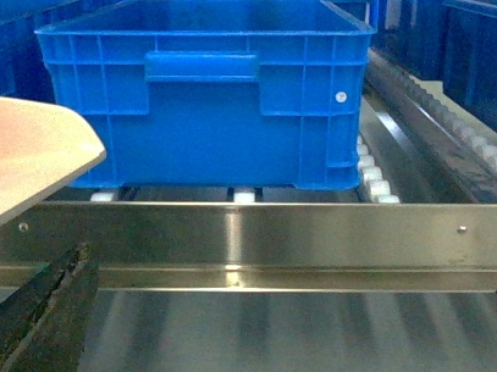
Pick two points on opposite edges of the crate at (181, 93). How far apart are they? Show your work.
True span ≈ 29.4 cm
Edges: (55, 93), (360, 93)
Span in the image = 360 − 55 = 305 px
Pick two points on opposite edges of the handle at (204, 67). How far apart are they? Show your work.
True span ≈ 10.2 cm
Edges: (145, 67), (258, 67)
Span in the image = 258 − 145 = 113 px
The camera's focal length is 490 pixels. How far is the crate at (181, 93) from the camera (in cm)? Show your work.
Depth = focal length × true span / span in the image = 490 × 29.4 / 305 = 47.2 cm
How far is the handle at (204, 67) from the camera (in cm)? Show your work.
Depth = focal length × true span / span in the image = 490 × 10.2 / 113 = 44.2 cm
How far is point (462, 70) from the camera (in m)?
0.810
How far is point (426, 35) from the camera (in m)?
0.926
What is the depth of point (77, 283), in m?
0.088
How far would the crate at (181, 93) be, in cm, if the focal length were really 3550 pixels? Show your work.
Depth = focal length × true span / span in the image = 3550 × 29.4 / 305 = 342.2 cm
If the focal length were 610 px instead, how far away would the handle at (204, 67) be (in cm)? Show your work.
Depth = focal length × true span / span in the image = 610 × 10.2 / 113 = 55.1 cm
